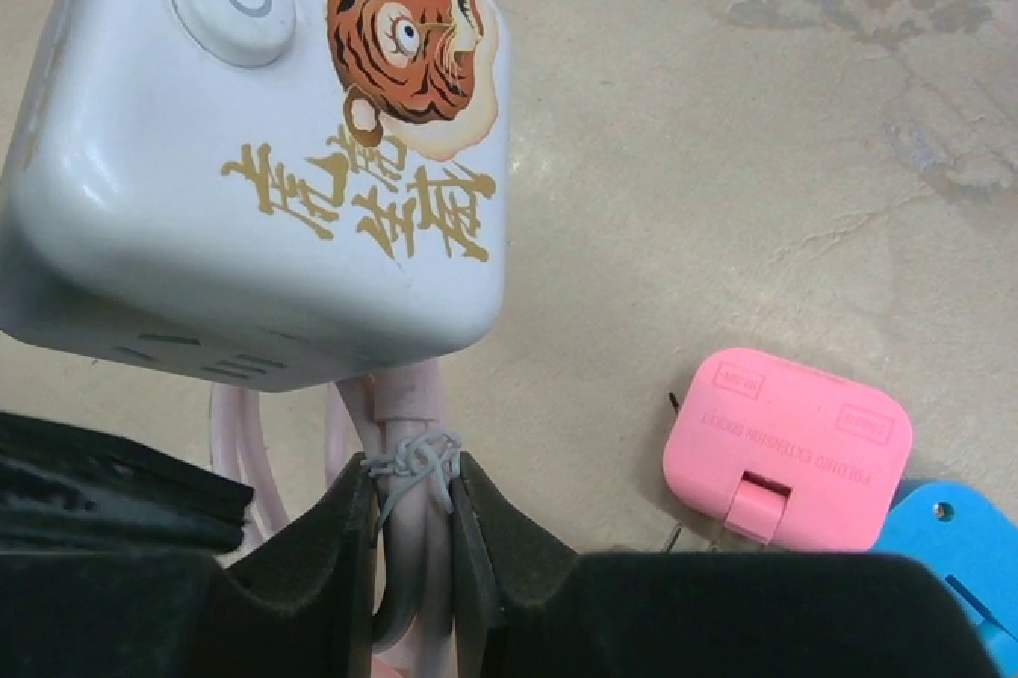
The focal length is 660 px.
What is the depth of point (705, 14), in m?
0.26
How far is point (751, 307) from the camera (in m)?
0.24
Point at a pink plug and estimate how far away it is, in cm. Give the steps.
Location: (787, 445)
Endpoints: (755, 539), (816, 369)
Size in pixels = sqrt((816 - 755)^2 + (539 - 369)^2) = 181 px
Actual size: about 5.8 cm
Distance from the camera = focal length * actual size / size in pixels = 660 * 5.8 / 181 = 21.1 cm
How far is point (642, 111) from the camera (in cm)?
25.8
